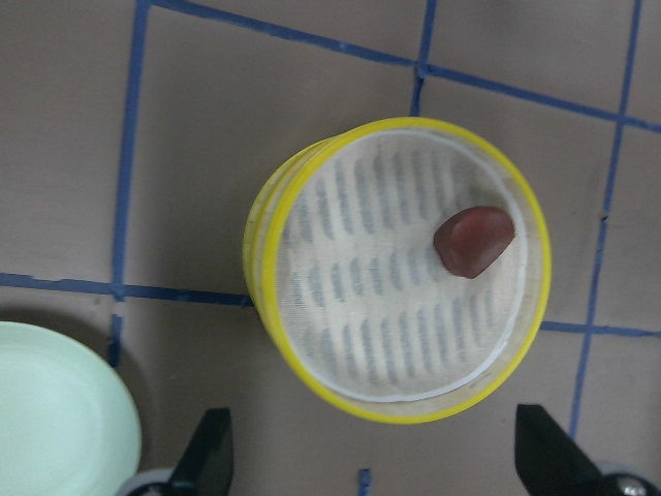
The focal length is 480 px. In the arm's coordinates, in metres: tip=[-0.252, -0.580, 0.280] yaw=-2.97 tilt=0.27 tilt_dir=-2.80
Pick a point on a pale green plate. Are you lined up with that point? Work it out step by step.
Pale green plate: at (69, 426)
Going straight down, the gripper lands at: (280, 312)
Error right in the picture ≈ -0.168 m
Error up in the picture ≈ -0.101 m
Picture right, in the arm's axes = (cos(yaw), sin(yaw)) = (cos(-2.97), sin(-2.97)) = (-0.985, -0.171)
Picture up, in the arm's axes = (-sin(yaw), cos(yaw)) = (0.171, -0.985)
Move = error right × picture right + error up × picture up = -0.168 × (-0.985, -0.171) + (-0.101) × (0.171, -0.985) = (0.148, 0.128) m
New position = tip + move = (-0.252, -0.580) + (0.148, 0.128) = (-0.104, -0.452) m
Length of the move = √(0.148² + 0.128²) = 0.196 m
Lined up (within 0.02 m)? 0.196 ≥ 0.02, so no
